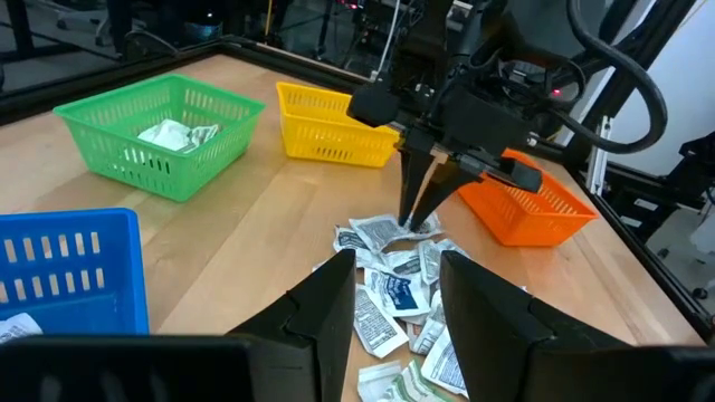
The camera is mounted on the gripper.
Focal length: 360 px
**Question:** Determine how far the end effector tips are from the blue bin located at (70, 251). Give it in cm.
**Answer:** Approximately 19.1 cm

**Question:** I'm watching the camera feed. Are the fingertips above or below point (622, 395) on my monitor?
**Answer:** Above

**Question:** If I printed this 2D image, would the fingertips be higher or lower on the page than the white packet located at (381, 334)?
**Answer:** Higher

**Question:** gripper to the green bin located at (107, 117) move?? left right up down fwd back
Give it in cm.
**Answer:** Left 23.6 cm, up 2.0 cm, forward 22.8 cm

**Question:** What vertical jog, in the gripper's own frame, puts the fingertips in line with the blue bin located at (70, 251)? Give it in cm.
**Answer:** Down 3.6 cm

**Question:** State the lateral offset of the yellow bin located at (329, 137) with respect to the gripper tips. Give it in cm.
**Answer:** Left 4.8 cm

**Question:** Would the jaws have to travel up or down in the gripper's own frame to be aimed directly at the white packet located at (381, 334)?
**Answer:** Down

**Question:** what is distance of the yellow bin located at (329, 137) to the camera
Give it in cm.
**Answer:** Approximately 41.7 cm

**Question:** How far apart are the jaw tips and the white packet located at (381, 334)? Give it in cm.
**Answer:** Approximately 15.1 cm

